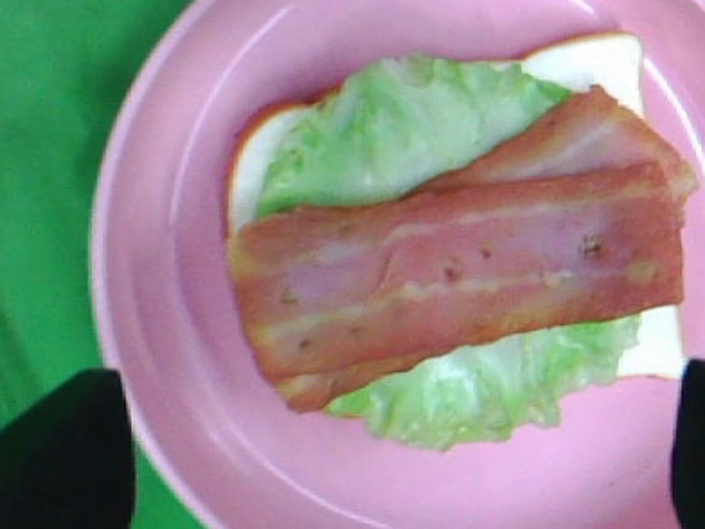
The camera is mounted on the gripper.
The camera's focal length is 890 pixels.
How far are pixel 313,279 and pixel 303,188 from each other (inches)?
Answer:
1.0
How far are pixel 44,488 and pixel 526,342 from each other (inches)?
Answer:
7.1
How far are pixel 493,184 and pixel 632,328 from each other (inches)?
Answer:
2.4
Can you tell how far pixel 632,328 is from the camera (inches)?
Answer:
10.3
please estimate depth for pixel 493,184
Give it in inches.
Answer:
9.8
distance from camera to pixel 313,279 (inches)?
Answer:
9.5
